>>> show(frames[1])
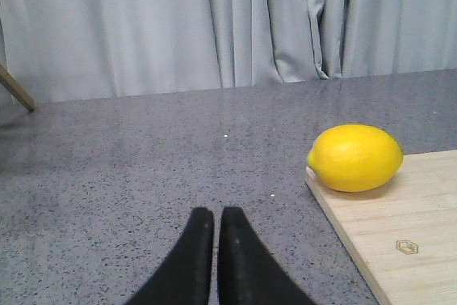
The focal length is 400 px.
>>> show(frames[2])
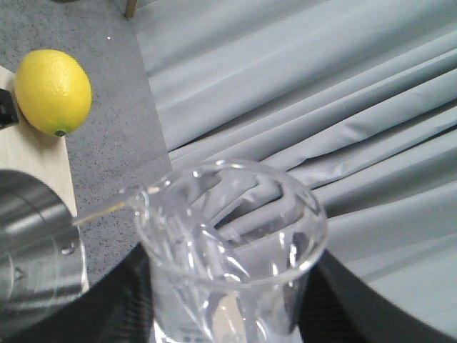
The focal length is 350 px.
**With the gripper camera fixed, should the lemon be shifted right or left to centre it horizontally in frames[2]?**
right

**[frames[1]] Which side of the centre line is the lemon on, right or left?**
right

